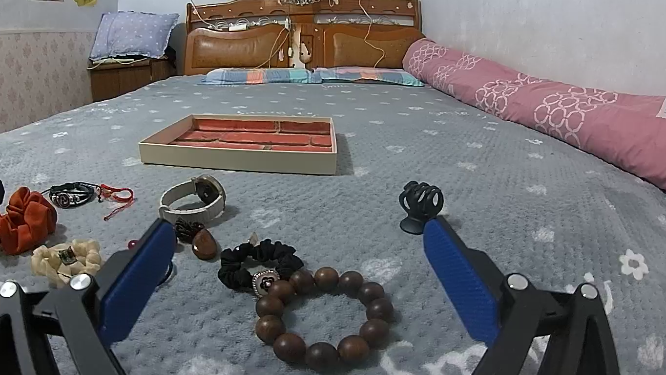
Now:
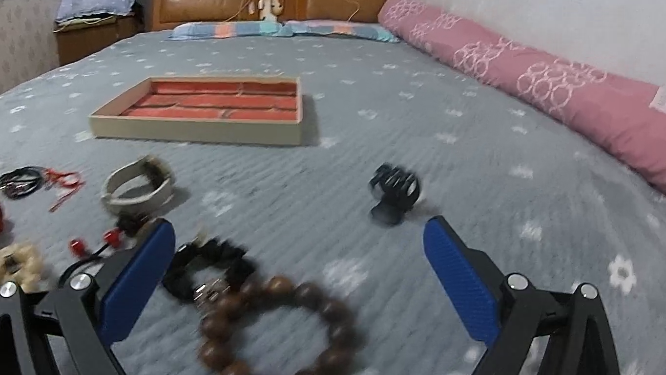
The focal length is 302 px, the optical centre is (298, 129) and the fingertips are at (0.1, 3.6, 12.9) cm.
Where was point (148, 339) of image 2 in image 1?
[205, 319]
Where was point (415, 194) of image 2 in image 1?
[439, 205]
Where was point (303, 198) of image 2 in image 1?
[341, 215]
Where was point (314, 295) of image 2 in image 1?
[354, 283]
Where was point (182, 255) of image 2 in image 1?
[237, 253]
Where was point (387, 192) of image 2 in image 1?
[414, 206]
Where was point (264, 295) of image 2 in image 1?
[311, 283]
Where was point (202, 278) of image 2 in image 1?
[256, 271]
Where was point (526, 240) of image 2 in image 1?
[539, 242]
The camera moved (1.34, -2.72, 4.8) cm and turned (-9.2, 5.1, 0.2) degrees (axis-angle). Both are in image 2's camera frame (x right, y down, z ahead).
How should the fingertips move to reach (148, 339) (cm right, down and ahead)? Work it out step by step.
In image 1: (205, 319)
Lens distortion: too large to triangulate
Depth by eye ~ 13.7 cm
Right of the camera ~ -9.4 cm
Down from the camera ~ 13.1 cm
Offset = (right, down, depth) - fingertips = (-9.4, 13.1, 13.7) - (0.1, 3.6, 12.9) = (-9.5, 9.5, 0.8) cm
Between the fingers? no
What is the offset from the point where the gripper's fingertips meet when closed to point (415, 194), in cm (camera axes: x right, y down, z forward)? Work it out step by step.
In image 1: (439, 205)
Lens distortion: too large to triangulate
Depth by eye ~ 25.5 cm
Right of the camera ~ 10.7 cm
Down from the camera ~ 5.9 cm
Offset = (right, down, depth) - fingertips = (10.7, 5.9, 25.5) - (0.1, 3.6, 12.9) = (10.6, 2.3, 12.6) cm
Between the fingers? no
